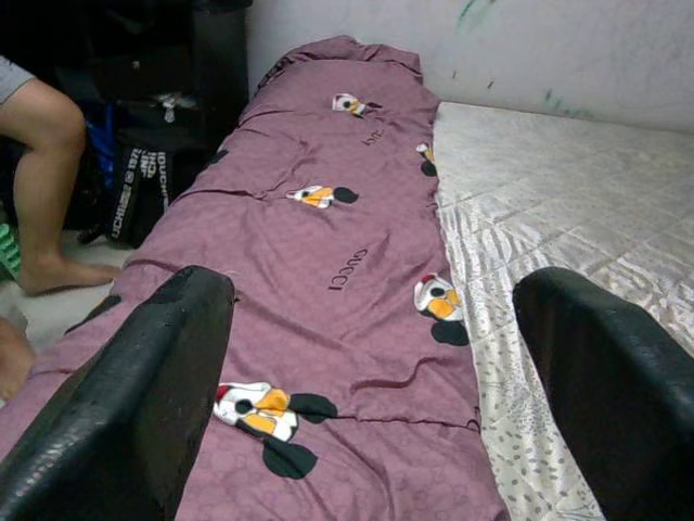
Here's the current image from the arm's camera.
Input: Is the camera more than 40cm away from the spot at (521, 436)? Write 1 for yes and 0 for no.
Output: 1
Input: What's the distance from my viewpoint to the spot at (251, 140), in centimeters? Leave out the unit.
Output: 101.8
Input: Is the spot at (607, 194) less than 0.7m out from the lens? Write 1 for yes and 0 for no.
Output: 0
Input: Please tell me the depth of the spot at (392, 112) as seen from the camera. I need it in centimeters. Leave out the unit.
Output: 119.7
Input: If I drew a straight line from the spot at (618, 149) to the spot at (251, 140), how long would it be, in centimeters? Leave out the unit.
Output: 100.4
